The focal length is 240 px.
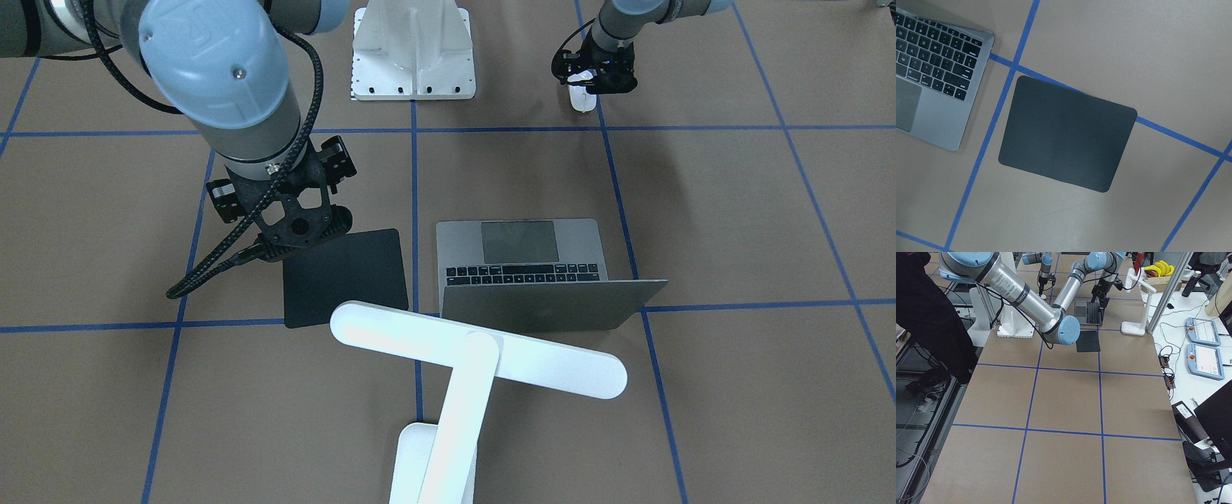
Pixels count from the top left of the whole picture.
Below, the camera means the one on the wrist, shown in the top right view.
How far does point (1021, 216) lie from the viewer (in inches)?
18.41

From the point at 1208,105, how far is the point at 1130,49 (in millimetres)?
163

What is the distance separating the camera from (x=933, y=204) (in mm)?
465

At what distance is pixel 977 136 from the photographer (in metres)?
0.428

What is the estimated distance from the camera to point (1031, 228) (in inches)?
18.67

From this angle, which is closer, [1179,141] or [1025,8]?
[1025,8]

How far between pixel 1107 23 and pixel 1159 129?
0.196 meters

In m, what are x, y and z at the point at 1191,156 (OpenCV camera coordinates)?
(0.224, 0.056, 0.428)

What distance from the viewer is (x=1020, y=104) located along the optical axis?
0.411 meters

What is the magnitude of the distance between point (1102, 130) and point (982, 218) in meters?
0.288

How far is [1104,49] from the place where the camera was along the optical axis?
1.265 ft

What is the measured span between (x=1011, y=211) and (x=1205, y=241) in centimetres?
38.3

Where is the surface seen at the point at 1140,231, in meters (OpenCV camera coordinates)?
(0.148, 0.206, 0.469)

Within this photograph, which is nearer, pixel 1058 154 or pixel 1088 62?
pixel 1088 62

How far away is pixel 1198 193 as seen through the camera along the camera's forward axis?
44.6cm

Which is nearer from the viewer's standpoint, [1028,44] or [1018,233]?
[1028,44]

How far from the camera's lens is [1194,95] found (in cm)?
40.0

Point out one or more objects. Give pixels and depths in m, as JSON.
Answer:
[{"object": "thin space-grey laptop", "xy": [940, 117], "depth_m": 0.413}]
